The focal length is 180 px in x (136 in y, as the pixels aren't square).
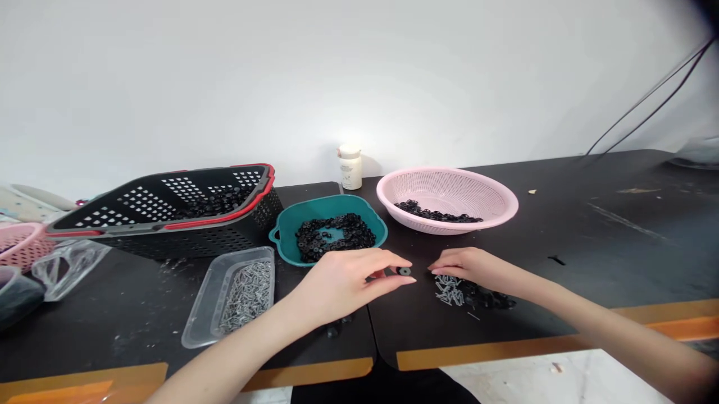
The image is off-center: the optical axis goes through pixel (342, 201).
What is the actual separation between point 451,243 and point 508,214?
133 millimetres

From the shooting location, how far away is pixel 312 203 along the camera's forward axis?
0.453 metres

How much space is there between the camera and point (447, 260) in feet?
0.979

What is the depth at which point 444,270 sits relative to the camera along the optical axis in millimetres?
306

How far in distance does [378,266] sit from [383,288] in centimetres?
3.6

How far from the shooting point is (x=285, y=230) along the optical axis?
39.3 cm

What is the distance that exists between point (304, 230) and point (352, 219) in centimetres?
12.5

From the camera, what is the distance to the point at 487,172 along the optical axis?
0.676m

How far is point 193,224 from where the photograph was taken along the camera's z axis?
0.279 metres

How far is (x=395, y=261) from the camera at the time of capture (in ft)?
0.581

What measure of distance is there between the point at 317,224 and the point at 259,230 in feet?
0.468

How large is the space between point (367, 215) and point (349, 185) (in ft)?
0.669

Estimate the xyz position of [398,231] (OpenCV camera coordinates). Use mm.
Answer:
(135, 95, 430)

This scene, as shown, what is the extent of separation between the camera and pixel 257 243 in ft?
1.258

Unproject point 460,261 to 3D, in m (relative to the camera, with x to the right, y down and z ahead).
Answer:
(0.185, 0.122, 0.281)

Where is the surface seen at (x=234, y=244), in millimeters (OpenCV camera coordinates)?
(-228, 119, 380)

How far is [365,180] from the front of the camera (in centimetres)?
61.2
